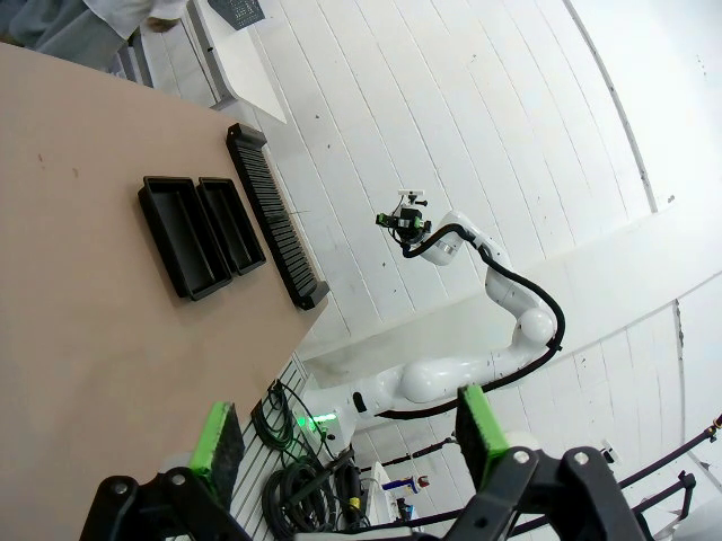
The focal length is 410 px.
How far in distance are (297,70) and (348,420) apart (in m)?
1.857

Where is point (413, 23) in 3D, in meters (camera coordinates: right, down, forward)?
(0.298, -1.385, 1.929)

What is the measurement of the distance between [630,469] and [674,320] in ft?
3.783

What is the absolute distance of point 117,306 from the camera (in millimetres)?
413

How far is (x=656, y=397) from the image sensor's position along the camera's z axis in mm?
2140

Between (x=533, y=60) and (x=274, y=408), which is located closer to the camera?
(x=274, y=408)

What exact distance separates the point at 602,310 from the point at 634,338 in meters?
0.364

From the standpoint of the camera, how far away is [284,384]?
1.015 m

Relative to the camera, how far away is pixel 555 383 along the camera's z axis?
2186 millimetres

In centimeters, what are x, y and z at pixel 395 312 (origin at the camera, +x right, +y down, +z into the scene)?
(19.8, 20.5, 222.0)

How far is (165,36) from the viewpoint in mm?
2091

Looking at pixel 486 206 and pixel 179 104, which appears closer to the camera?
pixel 179 104

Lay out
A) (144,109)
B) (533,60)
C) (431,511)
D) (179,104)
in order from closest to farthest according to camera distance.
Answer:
(144,109) < (179,104) < (533,60) < (431,511)

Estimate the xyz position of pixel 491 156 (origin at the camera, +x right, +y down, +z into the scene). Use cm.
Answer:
(70.4, -63.5, 203.3)

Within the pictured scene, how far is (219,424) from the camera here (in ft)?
0.402

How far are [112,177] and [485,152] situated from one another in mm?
1930

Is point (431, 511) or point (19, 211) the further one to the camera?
point (431, 511)

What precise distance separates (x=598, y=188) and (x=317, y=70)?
5.598 feet

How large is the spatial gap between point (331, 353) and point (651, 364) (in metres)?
2.046

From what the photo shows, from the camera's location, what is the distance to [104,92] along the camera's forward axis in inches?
19.26

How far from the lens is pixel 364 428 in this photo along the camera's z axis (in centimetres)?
231.3

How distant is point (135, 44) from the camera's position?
2.028 meters

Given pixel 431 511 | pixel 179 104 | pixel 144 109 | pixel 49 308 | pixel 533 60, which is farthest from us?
pixel 431 511
